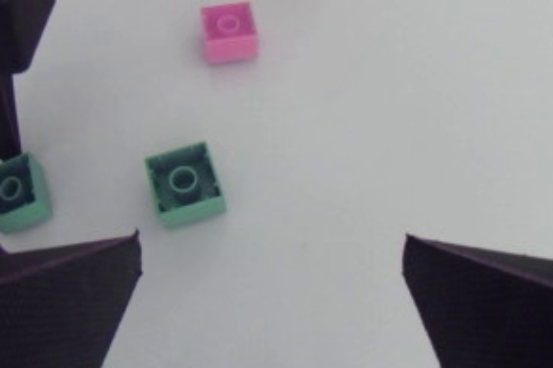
> Which thirds line would the square green plastic brick located at (187, 195) have to cross the centre of the frame to reach: right or left?
right
> When a scanner sweeps this picture from top to bottom, does it reach the pink brick located at (229, 27) later than the square green plastic brick located at (187, 195)?
no
> Suppose the wrist-camera picture is spun 180 degrees. Of the pink brick located at (229, 27) or the square green plastic brick located at (187, 195), which ends up closer to the image's top?
the square green plastic brick
